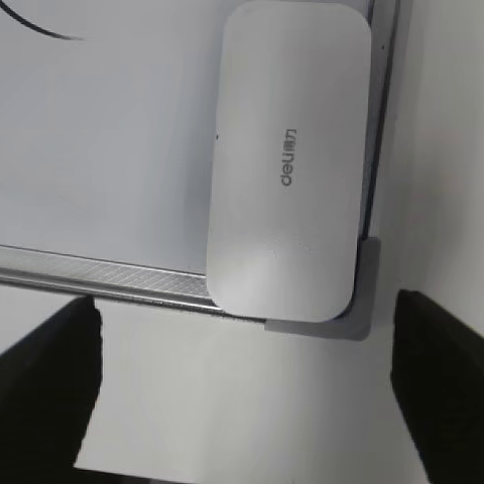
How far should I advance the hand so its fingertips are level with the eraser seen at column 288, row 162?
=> 4in
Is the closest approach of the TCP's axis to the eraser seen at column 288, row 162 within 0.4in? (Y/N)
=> N
